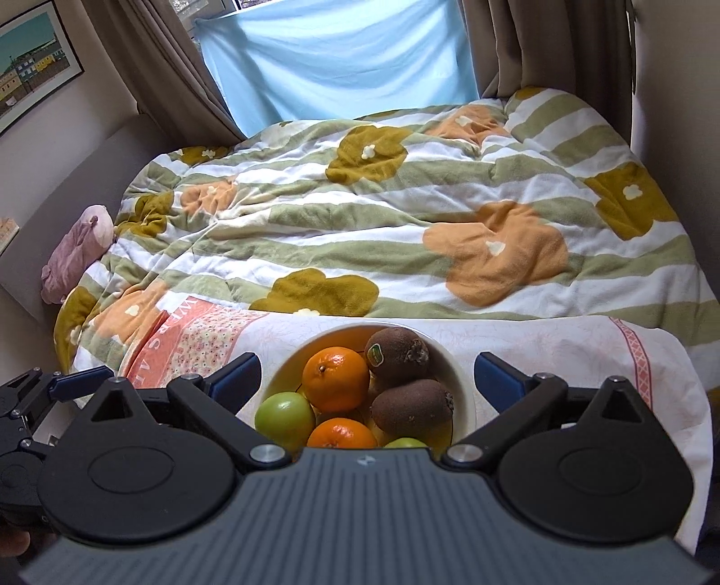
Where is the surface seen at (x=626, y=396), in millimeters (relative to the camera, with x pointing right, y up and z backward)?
(71, -32, -66)

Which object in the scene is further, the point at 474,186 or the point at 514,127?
the point at 514,127

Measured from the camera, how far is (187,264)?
2.965 ft

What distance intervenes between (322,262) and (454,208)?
30.7 centimetres

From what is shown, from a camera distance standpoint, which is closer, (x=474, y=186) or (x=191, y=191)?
(x=474, y=186)

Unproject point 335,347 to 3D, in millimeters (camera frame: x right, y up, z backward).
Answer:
(-26, -62, -299)

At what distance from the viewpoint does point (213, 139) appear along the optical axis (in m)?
1.417

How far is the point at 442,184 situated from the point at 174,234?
2.827ft

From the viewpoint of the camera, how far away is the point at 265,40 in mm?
1152

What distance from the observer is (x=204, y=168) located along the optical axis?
1.204 meters

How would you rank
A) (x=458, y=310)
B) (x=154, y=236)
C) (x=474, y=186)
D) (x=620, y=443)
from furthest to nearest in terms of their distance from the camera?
1. (x=154, y=236)
2. (x=474, y=186)
3. (x=458, y=310)
4. (x=620, y=443)

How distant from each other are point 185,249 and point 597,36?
1540 millimetres

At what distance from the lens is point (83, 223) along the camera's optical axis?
34.21 inches

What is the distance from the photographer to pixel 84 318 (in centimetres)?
78.3

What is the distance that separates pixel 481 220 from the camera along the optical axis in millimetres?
662

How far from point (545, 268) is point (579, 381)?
1.106 feet

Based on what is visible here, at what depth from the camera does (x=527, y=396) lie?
0.255 ft

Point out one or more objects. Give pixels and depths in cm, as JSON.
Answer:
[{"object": "cream bowl", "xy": [465, 386], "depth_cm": 25.0}, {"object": "pale cloth", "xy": [562, 351], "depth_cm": 27.2}, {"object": "flowered quilt", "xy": [405, 216], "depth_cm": 72.9}]
